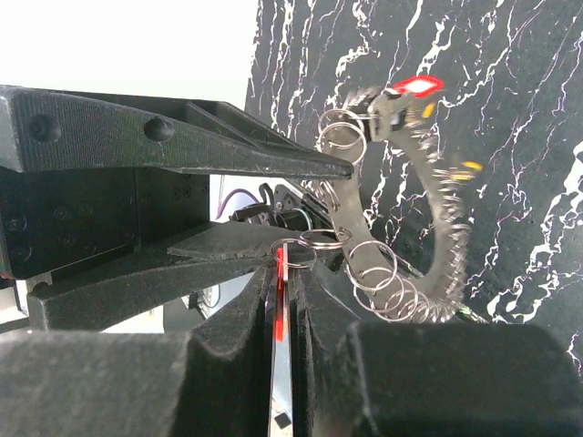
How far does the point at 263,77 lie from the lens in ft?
2.191

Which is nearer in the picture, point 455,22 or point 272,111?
point 455,22

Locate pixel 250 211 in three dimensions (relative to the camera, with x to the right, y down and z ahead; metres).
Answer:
(-0.062, -0.015, 0.542)

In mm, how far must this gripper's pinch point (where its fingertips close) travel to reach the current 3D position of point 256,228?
40

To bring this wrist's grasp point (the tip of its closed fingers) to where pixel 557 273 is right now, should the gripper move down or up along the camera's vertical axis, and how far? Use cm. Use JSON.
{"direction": "down", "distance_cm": 3.3}

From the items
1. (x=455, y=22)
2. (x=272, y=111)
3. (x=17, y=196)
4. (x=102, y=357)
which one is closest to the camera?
(x=102, y=357)

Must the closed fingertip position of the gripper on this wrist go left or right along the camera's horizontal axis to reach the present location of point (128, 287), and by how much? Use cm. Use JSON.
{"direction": "left", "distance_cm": 5.3}

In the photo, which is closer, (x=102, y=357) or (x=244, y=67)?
(x=102, y=357)

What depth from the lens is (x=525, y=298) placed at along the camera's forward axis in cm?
36.7

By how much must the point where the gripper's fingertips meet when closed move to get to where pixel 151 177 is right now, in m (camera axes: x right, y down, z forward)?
(-0.054, -0.036, 0.008)

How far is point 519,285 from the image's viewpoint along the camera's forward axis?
369 millimetres

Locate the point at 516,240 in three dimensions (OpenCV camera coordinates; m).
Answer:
(0.230, 0.019, 0.365)

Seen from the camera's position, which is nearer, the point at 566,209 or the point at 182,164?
the point at 182,164

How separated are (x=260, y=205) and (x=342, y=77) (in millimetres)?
222

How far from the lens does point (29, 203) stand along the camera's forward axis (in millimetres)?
114

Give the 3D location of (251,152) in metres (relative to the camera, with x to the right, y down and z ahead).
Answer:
(-0.015, -0.026, 0.137)

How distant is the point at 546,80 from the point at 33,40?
670 millimetres

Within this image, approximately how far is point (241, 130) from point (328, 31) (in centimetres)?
42.6

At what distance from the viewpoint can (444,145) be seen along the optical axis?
41.0cm

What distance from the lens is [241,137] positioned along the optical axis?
15.2cm

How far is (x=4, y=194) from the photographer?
107mm

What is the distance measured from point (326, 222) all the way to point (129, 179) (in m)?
0.456

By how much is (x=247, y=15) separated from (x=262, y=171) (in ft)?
2.136

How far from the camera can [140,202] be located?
15.4 cm

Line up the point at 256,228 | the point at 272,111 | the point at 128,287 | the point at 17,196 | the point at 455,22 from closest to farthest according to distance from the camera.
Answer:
1. the point at 17,196
2. the point at 128,287
3. the point at 256,228
4. the point at 455,22
5. the point at 272,111

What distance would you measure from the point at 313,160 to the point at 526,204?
0.305 meters

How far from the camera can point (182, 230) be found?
0.182 m
